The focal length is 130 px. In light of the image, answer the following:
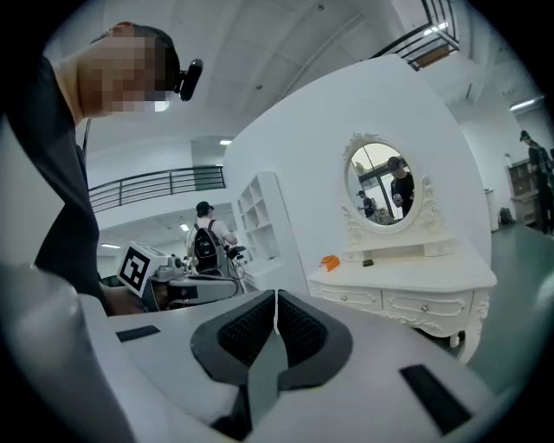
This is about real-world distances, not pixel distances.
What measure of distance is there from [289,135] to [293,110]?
0.909 ft

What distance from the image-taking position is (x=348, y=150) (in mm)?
795

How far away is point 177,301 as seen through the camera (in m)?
0.163

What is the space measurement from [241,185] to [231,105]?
3600 millimetres

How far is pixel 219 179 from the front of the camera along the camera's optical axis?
3839mm

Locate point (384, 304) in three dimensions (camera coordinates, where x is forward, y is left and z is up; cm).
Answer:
(44.6, -50.4, -38.6)

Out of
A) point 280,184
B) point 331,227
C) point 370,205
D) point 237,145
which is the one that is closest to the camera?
point 370,205

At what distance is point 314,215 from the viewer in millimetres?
1252

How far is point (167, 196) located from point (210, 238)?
2.836 meters

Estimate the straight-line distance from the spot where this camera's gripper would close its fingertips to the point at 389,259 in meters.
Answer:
0.871

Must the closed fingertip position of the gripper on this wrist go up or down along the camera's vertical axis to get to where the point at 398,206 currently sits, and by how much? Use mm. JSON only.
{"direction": "up", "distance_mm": 157}

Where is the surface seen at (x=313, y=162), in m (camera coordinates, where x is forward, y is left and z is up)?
(1.106, -0.334, 0.556)

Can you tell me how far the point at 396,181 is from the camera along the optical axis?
619mm

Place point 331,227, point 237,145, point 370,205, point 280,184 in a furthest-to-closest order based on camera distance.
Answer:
1. point 237,145
2. point 280,184
3. point 331,227
4. point 370,205

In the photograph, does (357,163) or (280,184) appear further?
(280,184)

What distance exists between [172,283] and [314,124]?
4.482 feet

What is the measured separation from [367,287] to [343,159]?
2.815 ft

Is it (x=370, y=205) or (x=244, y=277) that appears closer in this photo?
(x=370, y=205)

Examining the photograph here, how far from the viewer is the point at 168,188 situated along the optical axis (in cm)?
285.6

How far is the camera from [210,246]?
47.81 inches

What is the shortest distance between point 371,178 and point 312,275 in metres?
0.794

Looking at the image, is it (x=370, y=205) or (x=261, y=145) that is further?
(x=261, y=145)

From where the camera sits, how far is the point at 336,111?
2.565 ft

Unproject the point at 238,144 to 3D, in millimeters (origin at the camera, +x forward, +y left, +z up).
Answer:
(2486, 834, 1695)

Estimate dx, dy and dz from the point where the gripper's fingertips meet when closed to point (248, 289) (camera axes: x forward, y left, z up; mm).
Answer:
(1656, 409, -922)

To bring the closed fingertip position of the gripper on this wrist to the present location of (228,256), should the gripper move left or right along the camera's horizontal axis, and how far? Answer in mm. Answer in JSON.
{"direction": "left", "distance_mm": 504}

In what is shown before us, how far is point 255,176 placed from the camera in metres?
1.582
